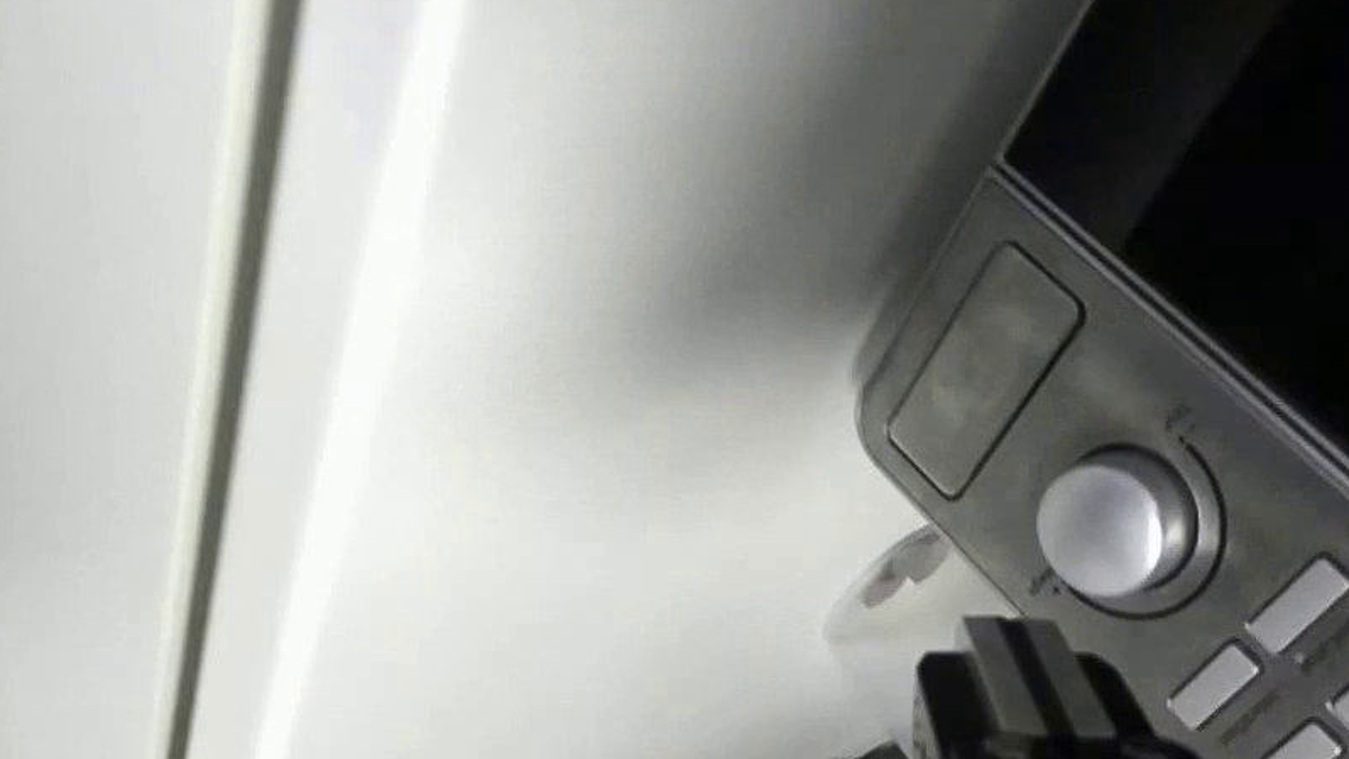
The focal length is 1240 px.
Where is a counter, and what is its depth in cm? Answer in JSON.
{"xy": [482, 624], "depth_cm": 32.1}
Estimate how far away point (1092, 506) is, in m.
0.27
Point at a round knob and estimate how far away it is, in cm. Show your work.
Position in the image: (1116, 528)
Edge pixels: (1056, 576), (1182, 481)
Span in the image = √((1182 - 1056)² + (576 - 481)²) = 158 px
Actual span ≈ 3.4 cm
Distance = focal length × actual span / span in the image = 1240 × 3.4 / 158 = 26.7 cm
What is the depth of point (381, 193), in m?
0.20
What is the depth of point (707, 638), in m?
0.43
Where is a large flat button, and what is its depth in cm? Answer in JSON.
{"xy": [988, 372], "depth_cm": 28.9}
